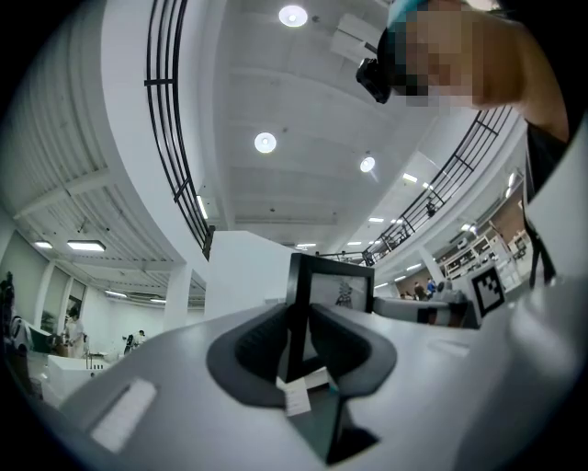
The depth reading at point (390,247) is 4.74 m.
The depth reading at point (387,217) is 7.19 m.
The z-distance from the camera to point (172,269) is 1.60 m.
